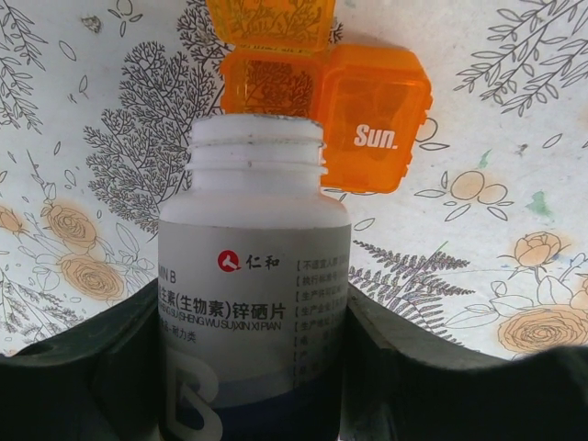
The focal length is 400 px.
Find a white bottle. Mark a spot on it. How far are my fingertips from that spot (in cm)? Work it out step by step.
Where the fingertips would meet: at (252, 274), depth ≈ 14.9 cm
White bottle: at (254, 233), depth ≈ 8.3 cm
Forward = object depth − fingertip depth = 8.3 − 14.9 = -6.6 cm
Right of the fingertips ≈ 0.2 cm
Down from the fingertips ≈ -1.7 cm
Straight-line distance = √(forward² + right² + down²) = √((-6.6)² + 0.2² + (-1.7)²) = 6.8 cm
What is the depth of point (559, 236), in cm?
15.1
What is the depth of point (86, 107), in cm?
15.4
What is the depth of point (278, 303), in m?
0.09
